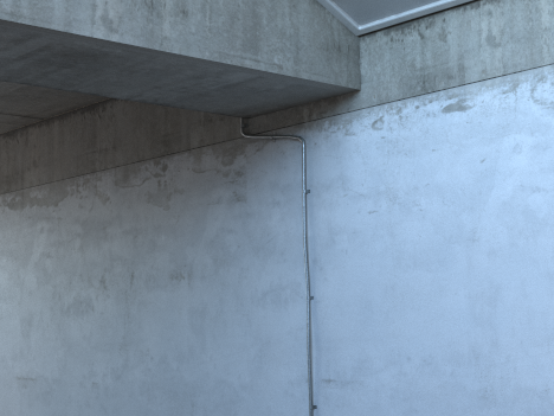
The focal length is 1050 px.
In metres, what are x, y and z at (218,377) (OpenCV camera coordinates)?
(-0.42, 1.21, 7.51)

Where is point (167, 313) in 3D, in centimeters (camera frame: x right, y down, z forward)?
(-84, 80, 799)

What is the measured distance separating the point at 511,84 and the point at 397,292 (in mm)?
1416

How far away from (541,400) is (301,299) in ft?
6.19

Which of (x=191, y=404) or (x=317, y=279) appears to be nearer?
(x=317, y=279)

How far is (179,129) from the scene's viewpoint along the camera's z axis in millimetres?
8029

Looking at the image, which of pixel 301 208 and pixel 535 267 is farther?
pixel 301 208

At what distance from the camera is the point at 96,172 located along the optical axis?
885 cm

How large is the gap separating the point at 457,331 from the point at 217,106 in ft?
7.29

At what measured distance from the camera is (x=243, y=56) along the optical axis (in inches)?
236

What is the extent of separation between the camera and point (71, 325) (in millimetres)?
8992

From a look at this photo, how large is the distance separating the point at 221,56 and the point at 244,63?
0.55 ft

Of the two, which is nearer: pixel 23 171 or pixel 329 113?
pixel 329 113

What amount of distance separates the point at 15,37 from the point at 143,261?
3280 mm

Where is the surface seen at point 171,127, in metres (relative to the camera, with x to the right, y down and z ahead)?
(-0.82, -0.62, 8.11)

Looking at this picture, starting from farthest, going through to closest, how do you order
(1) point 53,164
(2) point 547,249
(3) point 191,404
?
1. (1) point 53,164
2. (3) point 191,404
3. (2) point 547,249

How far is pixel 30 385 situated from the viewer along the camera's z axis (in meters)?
9.44

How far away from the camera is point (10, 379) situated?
9711 mm

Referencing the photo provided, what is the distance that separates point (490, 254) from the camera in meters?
5.85

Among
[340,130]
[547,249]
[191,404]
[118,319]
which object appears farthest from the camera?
[118,319]

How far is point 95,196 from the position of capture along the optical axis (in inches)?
348

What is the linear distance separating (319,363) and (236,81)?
189 cm

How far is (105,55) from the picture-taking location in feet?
18.5
